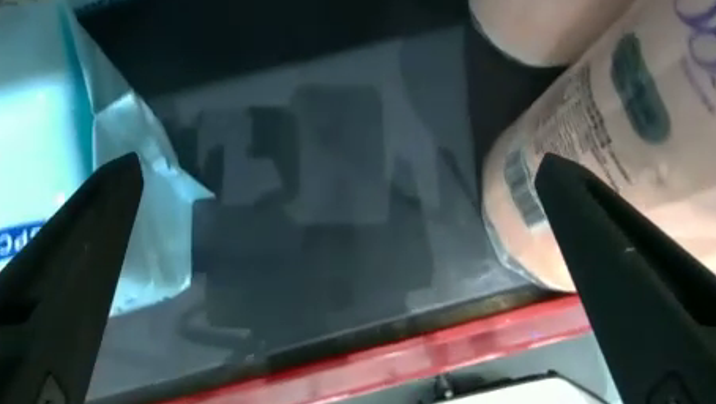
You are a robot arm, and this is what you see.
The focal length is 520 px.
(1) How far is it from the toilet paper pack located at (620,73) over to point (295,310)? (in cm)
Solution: 15.6 centimeters
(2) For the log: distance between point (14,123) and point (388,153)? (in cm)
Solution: 16.0 centimeters
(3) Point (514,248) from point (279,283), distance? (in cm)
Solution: 10.3 centimeters
